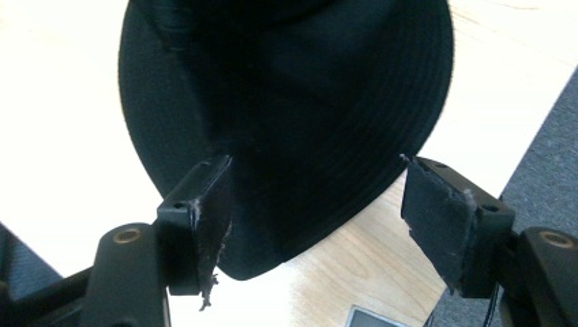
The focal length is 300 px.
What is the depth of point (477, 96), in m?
0.209
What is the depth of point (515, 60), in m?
0.211
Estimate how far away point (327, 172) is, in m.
0.196
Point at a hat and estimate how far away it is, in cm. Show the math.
Pixel: (296, 85)
Endpoints: (132, 139), (424, 139)
Size in the image = 424 - 132 = 292 px
Physical size ~ 21.1 cm
Depth = focal length * physical size / size in the image = 300 * 21.1 / 292 = 21.7 cm
